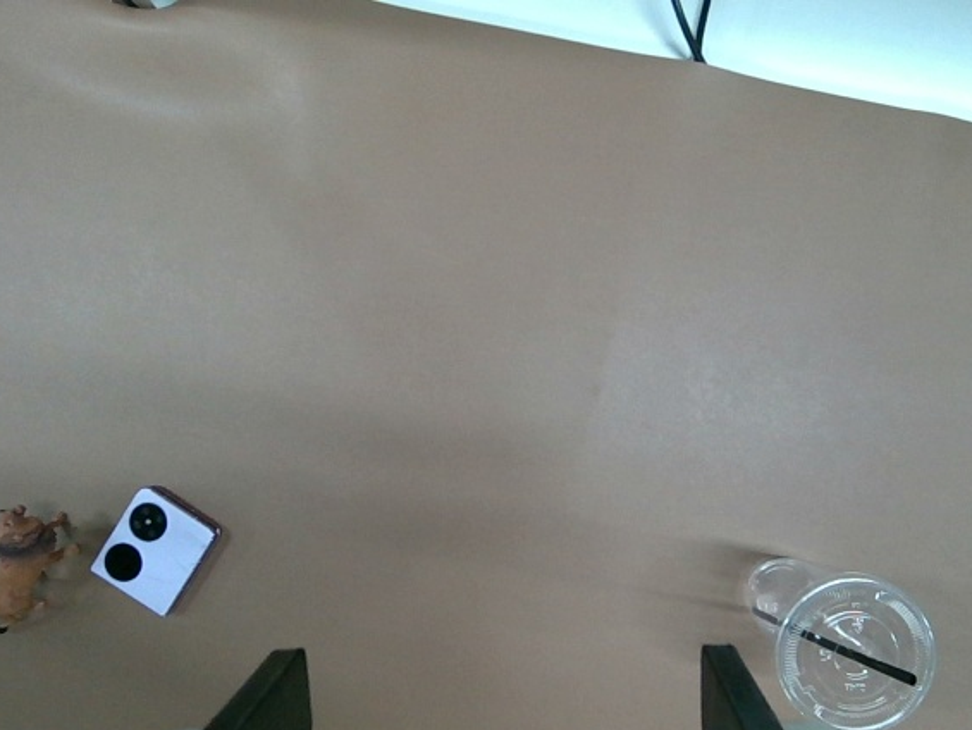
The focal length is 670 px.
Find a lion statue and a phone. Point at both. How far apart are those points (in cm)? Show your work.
Lion statue: at (19, 565), depth ≈ 51.9 cm
Phone: at (157, 548), depth ≈ 54.3 cm
Difference across the image ≈ 9.5 cm
Depth difference = 54.3 - 51.9 = 2.4 cm
Distance = sqrt(difference across the image^2 + depth difference^2) = sqrt(9.5^2 + 2.4^2) = 9.8 cm
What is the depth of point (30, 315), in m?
0.56
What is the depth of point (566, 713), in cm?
55.2
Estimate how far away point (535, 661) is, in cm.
55.3
